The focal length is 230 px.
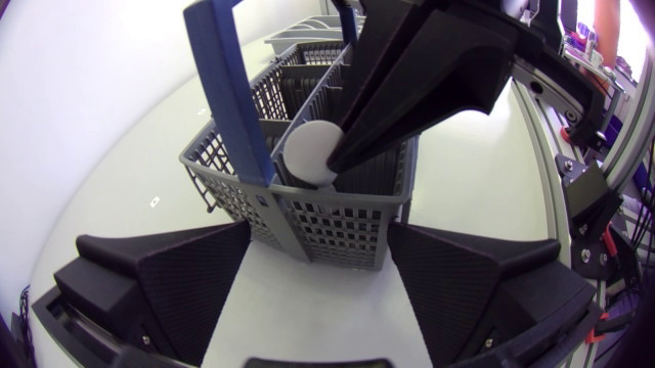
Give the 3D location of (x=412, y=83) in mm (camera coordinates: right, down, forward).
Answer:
(33, -29, 72)

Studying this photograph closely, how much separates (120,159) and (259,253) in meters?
0.452

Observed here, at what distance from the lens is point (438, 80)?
0.224ft

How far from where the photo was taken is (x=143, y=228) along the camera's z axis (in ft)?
0.831

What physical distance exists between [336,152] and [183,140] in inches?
15.42

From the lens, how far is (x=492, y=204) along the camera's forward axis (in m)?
0.201

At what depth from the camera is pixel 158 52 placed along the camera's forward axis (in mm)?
512

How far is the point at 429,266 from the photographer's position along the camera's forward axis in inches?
2.66

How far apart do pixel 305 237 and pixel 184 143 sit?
33.0 cm

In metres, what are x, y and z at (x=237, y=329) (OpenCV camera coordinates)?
(-0.072, 0.146, 0.161)

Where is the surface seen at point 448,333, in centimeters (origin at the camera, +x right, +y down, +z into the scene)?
(4.0, 5.1, 4.9)

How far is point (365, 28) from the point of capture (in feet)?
0.279

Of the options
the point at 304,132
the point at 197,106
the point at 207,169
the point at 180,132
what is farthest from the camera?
the point at 197,106

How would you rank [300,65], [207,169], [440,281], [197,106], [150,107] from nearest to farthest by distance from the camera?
[440,281] < [207,169] < [300,65] < [197,106] < [150,107]

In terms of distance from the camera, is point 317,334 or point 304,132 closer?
point 304,132

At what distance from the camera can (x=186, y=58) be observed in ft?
2.006

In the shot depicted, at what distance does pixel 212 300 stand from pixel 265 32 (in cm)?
106.7

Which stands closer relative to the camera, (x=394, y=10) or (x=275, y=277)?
(x=394, y=10)

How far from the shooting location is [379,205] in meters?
0.100

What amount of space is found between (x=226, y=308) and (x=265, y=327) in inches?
1.70

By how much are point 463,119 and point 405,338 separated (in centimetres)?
30.8

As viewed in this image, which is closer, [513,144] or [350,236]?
[350,236]

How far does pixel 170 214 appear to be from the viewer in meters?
0.266
